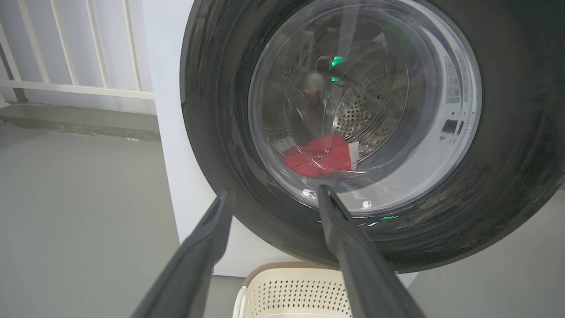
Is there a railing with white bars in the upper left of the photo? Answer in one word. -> Yes
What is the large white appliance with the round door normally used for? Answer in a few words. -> Washing clothes
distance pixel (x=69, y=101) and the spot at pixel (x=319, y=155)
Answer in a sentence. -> The Euclidean distance from pixel (x=69, y=101) to the spot at pixel (x=319, y=155) measures 130.5 cm.
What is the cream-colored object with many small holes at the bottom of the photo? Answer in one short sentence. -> It is a plastic basket.
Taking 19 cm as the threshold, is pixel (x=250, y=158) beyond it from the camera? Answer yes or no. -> Yes.
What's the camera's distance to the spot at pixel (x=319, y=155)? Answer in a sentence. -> The distance from the camera to the spot at pixel (x=319, y=155) is 41.6 cm.
